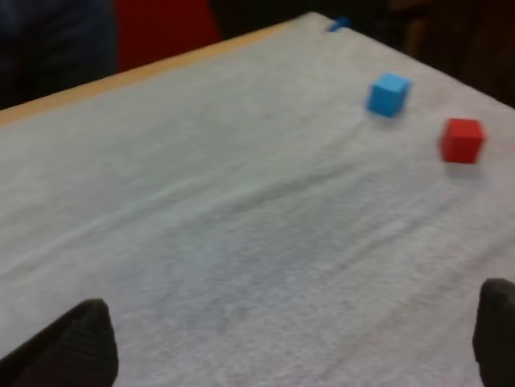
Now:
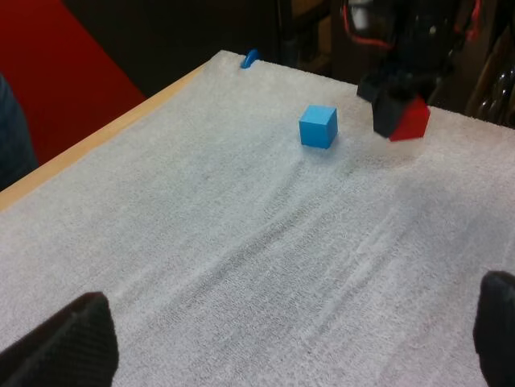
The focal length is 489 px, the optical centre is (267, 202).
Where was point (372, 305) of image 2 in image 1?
[395, 259]
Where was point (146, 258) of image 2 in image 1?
[195, 171]
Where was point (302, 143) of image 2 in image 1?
[368, 107]
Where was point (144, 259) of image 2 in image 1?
[193, 171]
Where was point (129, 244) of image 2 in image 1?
[183, 156]
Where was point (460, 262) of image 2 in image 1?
[492, 244]
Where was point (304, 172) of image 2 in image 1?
[361, 133]
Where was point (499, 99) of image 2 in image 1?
out of view
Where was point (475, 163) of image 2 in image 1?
out of view
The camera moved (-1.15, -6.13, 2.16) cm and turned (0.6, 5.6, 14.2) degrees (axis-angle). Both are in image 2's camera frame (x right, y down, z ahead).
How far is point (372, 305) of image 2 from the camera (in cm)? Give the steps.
Match in image 1: (395, 259)
Lens distortion: small
Without the rotation = (395, 259) rotated by (-0.6, -5.6, -14.2) degrees = (356, 236)
Parallax in y = 236 - 305 = -69 px
Pixels from centre = 236 - 202 = 34 px
Depth = (focal length * move down - pixels from centre * move ahead) / parallax = (489 * (-6.13) - 34 * 2.16) / (-69) = (-2997.57 - 73.44) / (-69) = -3071.01 / (-69) = 44.5 cm
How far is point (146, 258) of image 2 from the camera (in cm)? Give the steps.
Match in image 1: (195, 171)
Lens distortion: small
Without the rotation = (195, 171) rotated by (-0.6, -5.6, -14.2) degrees = (141, 200)
Parallax in y = 200 - 258 = -58 px
Pixels from centre = 200 - 202 = -2 px
Depth = (focal length * move down - pixels from centre * move ahead) / parallax = (489 * (-6.13) - (-2) * 2.16) / (-58) = (-2997.57 - (-4.32)) / (-58) = -2993.25 / (-58) = 51.6 cm
